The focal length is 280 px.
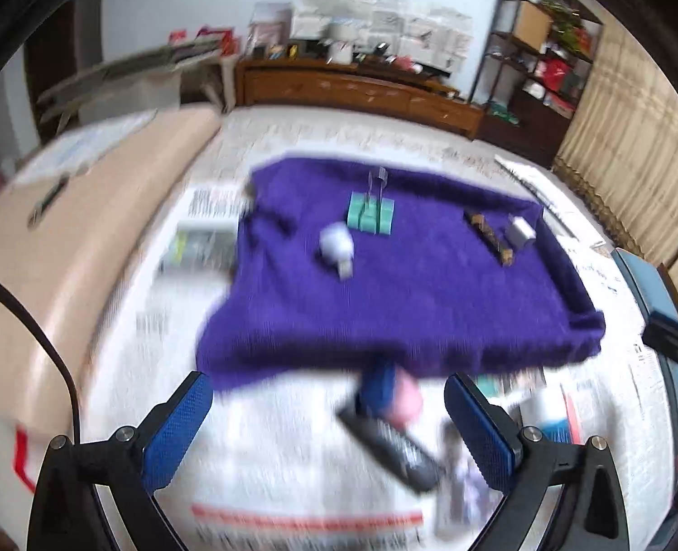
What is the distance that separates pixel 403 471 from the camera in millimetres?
124

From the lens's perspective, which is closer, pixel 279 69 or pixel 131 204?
pixel 131 204

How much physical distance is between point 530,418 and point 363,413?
0.405 ft

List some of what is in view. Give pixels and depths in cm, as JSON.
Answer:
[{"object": "green clip", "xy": [371, 213], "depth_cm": 25.1}, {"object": "small lamp", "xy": [337, 248], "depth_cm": 20.6}]

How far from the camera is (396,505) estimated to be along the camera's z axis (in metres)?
0.12

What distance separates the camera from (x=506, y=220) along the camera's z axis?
1.028 feet

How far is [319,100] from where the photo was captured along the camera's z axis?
5.564ft

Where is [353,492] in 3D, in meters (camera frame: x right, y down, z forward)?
(0.009, 0.121, 0.121)

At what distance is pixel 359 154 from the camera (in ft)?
1.24

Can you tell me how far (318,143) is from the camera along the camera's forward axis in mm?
384

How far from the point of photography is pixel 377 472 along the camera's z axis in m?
0.13

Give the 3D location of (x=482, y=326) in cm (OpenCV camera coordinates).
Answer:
(11.8, 3.9, 20.4)

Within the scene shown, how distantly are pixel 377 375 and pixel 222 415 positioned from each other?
0.311ft

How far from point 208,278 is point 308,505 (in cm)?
17.5

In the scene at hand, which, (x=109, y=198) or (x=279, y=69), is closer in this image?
(x=109, y=198)

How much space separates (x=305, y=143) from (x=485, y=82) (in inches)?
97.46

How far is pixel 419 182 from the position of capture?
293 mm

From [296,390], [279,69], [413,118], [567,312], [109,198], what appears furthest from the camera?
[413,118]
